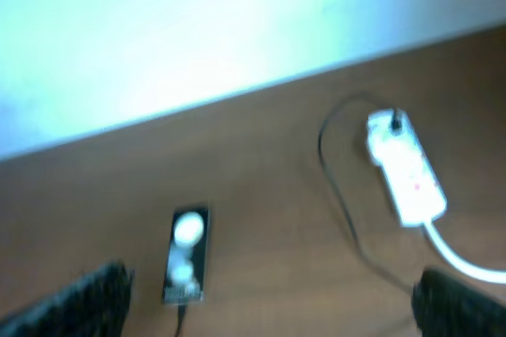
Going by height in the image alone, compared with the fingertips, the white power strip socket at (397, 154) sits higher.
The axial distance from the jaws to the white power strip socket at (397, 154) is 36.7 cm.
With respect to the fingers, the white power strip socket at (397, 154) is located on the right.
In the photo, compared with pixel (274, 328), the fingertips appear higher.
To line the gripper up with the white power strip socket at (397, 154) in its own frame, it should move 18.7 cm to the right and 10.7 cm down.
